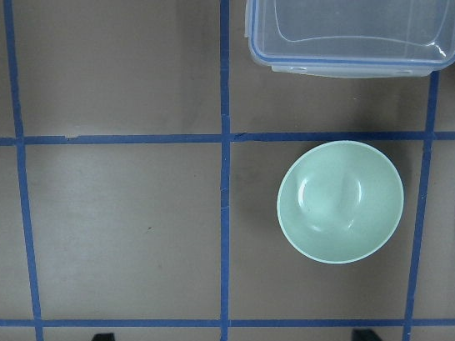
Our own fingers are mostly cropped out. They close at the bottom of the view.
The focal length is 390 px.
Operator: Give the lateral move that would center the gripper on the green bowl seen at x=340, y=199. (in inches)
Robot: Looks like 5.9 inches to the right.
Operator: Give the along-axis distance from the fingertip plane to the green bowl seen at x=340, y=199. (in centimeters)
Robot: It's 30.5 centimeters.
